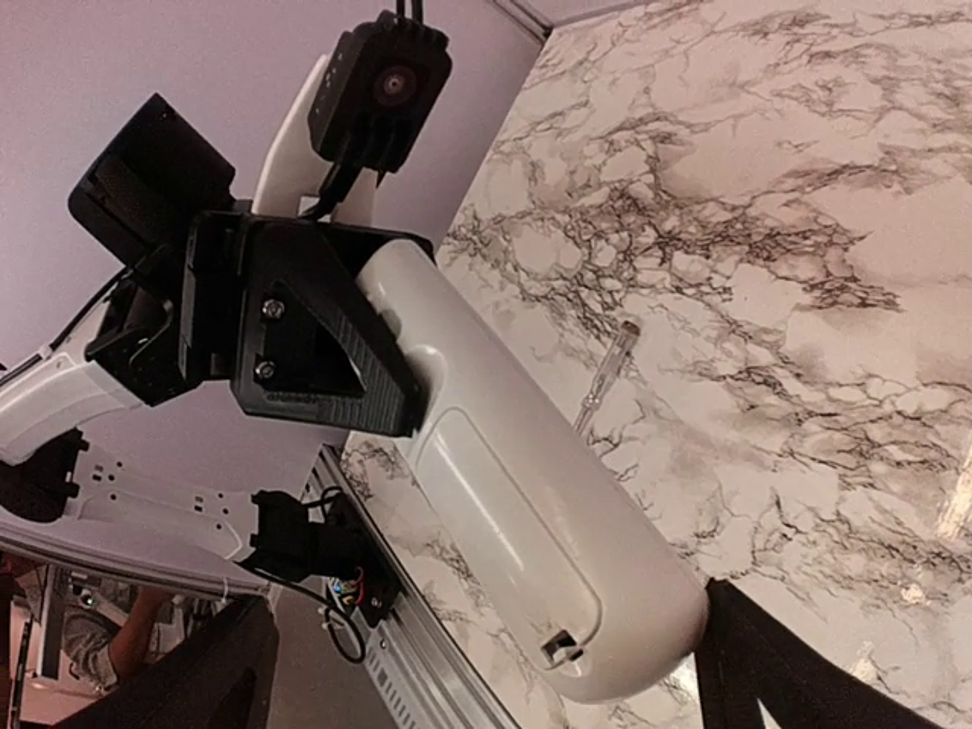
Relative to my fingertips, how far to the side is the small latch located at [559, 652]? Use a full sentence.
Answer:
The left-right offset of the small latch located at [559, 652] with respect to the end effector is 0.014 metres right.
